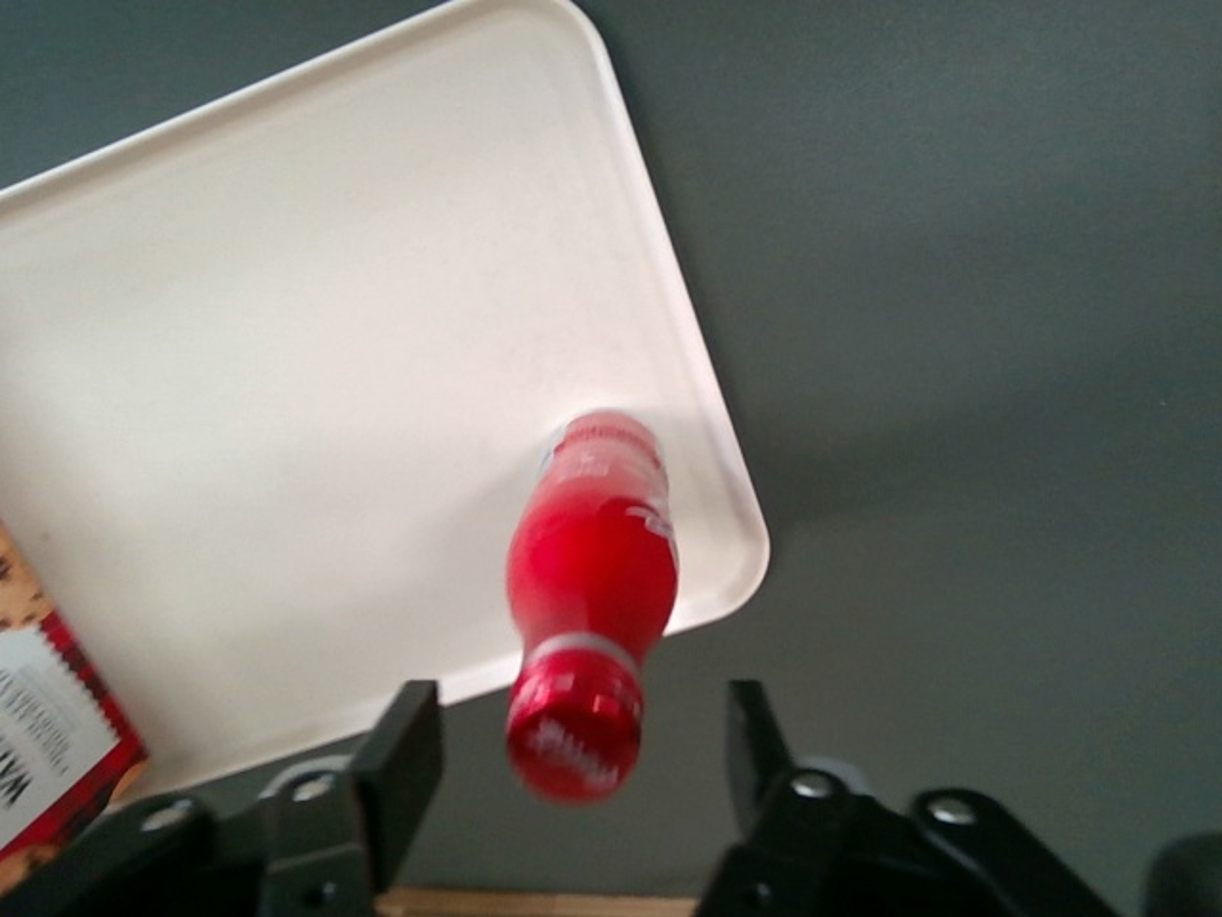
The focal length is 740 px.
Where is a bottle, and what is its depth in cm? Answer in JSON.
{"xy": [589, 595], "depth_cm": 18.3}
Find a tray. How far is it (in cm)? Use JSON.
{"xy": [344, 383], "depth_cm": 30.9}
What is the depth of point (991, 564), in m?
0.34
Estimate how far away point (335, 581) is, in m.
0.33
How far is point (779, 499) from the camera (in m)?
0.33
